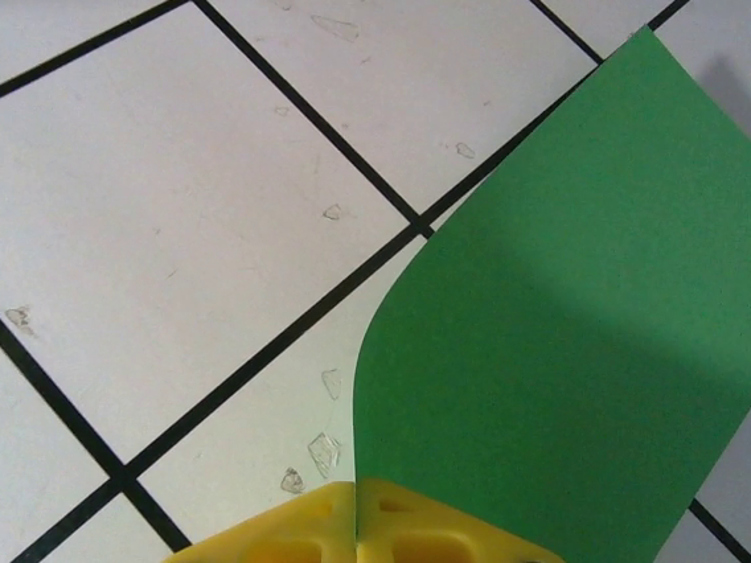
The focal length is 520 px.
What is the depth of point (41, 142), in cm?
13.5
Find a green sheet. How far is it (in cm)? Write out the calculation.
Position in the image: (561, 368)
Edges: (450, 220), (749, 407)
Apparent size = √((749 - 450)² + (407 - 220)²) = 353 px
Physical size ≈ 10.1 cm
Depth = focal length · physical size / apparent size = 520 · 10.1 / 353 = 14.9 cm
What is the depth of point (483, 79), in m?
0.170
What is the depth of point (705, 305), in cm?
15.2
